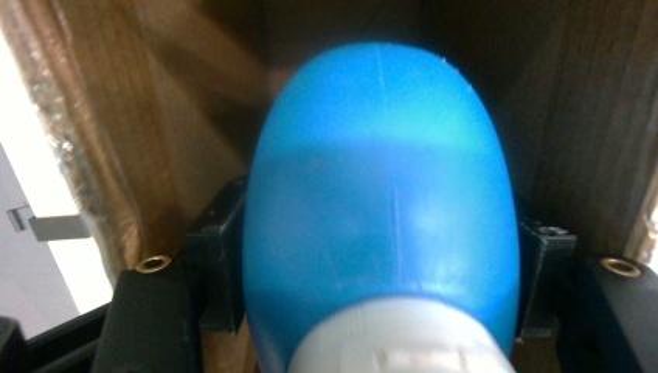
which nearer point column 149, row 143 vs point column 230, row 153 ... point column 149, row 143
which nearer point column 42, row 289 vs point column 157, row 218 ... point column 157, row 218
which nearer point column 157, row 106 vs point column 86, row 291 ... point column 157, row 106
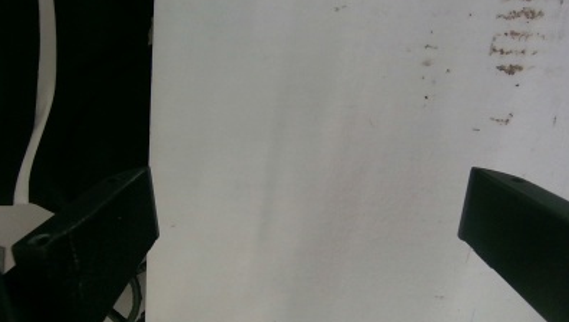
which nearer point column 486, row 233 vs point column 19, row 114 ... point column 486, row 233
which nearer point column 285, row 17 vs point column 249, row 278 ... point column 285, row 17
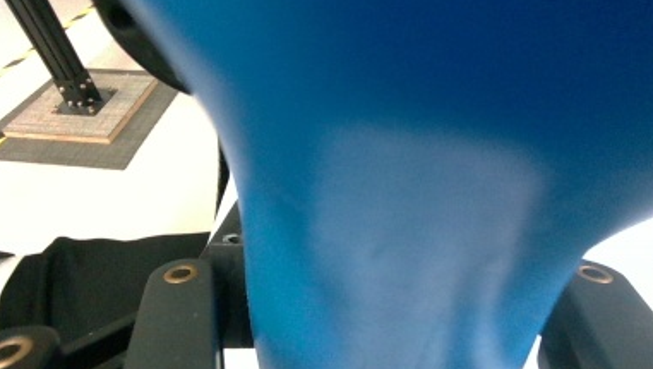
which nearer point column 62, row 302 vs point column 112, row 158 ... point column 62, row 302
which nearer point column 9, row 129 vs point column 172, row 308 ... point column 172, row 308
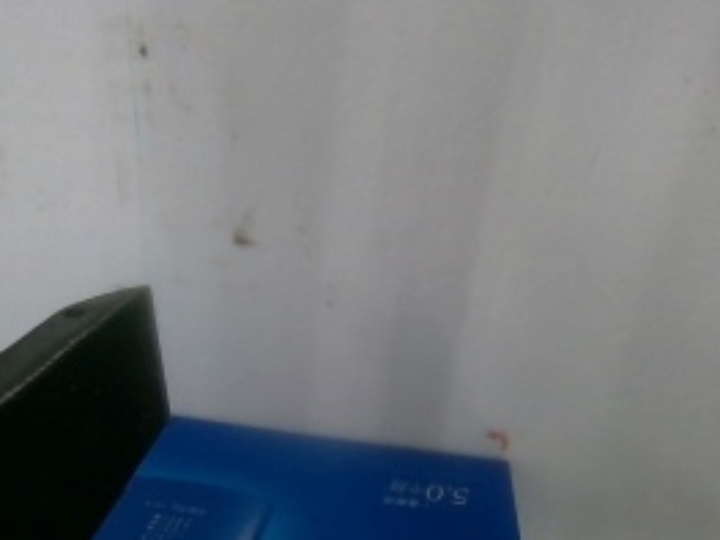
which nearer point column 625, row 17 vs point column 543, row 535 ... point column 625, row 17
